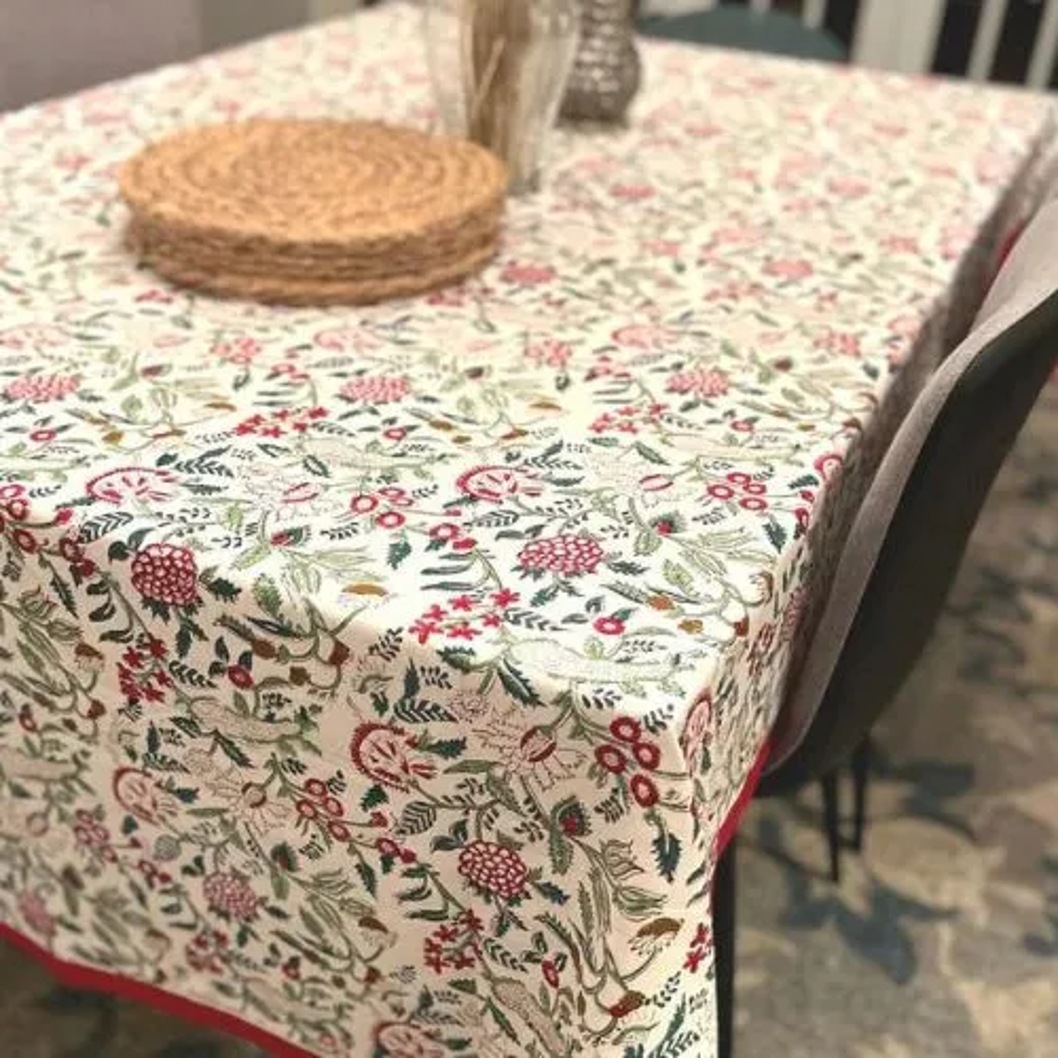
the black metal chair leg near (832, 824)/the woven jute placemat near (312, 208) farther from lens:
the black metal chair leg
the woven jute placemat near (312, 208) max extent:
0.33 meters
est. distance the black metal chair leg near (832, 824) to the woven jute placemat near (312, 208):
0.87 meters
